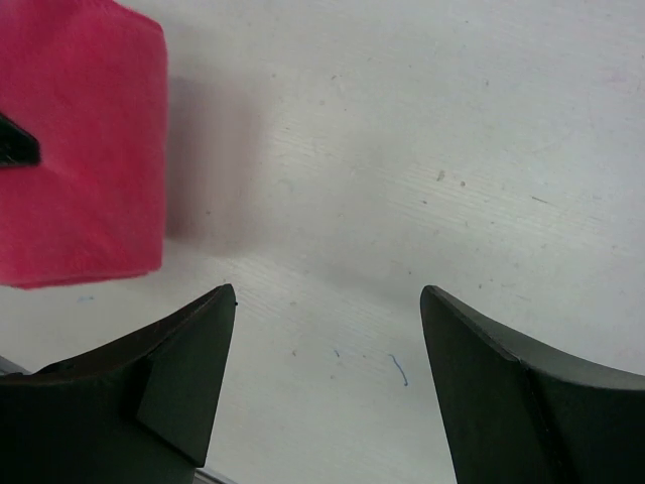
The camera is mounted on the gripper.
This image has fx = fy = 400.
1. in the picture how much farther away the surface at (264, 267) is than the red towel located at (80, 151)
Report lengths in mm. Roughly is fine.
92 mm
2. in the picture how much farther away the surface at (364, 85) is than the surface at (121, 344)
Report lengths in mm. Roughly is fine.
181 mm
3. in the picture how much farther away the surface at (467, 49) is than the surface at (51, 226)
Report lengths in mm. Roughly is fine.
62 mm
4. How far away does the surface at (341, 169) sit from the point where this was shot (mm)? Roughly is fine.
276 mm
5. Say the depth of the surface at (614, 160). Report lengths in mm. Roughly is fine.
240 mm
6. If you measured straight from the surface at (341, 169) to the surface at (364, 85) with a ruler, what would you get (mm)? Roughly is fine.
60 mm
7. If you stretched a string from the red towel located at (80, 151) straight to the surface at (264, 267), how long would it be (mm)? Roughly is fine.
136 mm
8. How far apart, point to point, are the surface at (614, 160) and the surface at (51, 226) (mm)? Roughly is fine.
318 mm
